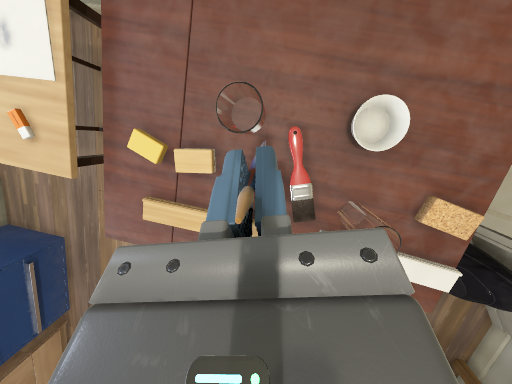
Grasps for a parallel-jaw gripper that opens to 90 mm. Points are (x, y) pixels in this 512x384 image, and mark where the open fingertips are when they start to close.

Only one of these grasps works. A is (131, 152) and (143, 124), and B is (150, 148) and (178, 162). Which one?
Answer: A

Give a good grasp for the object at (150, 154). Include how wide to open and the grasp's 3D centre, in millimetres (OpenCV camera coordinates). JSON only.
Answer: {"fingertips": [[148, 161], [159, 134]], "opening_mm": 73, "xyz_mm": [-247, -105, 487]}

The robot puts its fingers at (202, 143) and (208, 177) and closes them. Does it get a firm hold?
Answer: Yes

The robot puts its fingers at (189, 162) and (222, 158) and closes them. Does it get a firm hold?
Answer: No

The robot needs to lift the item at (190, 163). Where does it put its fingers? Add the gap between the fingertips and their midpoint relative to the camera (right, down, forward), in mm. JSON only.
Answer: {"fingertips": [[196, 144], [198, 175]], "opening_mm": 74, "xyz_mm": [-141, -75, 482]}

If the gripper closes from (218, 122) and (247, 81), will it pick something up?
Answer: Yes

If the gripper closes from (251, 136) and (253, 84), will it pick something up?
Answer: Yes

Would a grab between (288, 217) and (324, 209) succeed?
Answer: No

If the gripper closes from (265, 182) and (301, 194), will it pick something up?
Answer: No

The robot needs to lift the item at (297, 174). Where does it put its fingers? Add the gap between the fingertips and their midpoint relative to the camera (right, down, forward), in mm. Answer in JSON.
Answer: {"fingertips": [[285, 183], [315, 183]], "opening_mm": 69, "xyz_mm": [105, -20, 475]}

